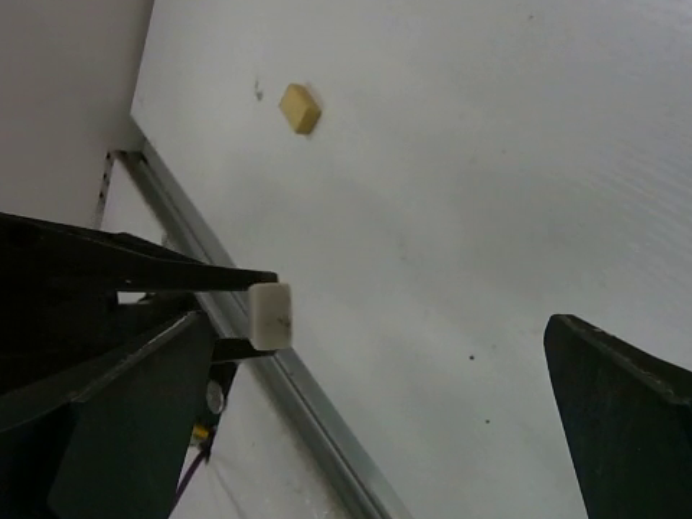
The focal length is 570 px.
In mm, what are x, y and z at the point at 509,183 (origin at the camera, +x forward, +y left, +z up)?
(277, -81, 38)

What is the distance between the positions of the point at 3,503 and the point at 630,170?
236mm

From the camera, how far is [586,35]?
0.804ft

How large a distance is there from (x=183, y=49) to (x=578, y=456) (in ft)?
1.88

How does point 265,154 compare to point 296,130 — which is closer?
point 296,130

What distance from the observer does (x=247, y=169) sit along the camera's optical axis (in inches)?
18.92

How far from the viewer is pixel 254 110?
0.47 m

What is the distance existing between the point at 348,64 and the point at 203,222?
23.7 cm

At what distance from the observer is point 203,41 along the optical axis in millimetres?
547

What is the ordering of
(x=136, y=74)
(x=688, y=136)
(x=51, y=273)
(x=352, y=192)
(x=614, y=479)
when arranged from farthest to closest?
(x=136, y=74) > (x=352, y=192) > (x=688, y=136) > (x=51, y=273) > (x=614, y=479)

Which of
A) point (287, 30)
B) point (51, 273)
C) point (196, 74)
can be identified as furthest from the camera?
point (196, 74)

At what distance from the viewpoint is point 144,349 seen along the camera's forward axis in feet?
0.38

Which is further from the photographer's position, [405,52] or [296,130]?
[296,130]

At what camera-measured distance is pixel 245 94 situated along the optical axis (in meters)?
0.48

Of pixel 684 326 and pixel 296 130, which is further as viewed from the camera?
pixel 296 130

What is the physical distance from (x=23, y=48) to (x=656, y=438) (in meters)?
0.72

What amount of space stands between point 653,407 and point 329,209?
315mm

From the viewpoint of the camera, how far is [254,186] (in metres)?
0.47

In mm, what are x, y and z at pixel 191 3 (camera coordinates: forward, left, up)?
(571, 156, 258)

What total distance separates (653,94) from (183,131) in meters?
0.47

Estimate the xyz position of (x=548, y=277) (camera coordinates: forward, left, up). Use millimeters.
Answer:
(261, -95, -8)

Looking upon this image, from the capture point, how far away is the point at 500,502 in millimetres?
282

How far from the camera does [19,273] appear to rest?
173 millimetres
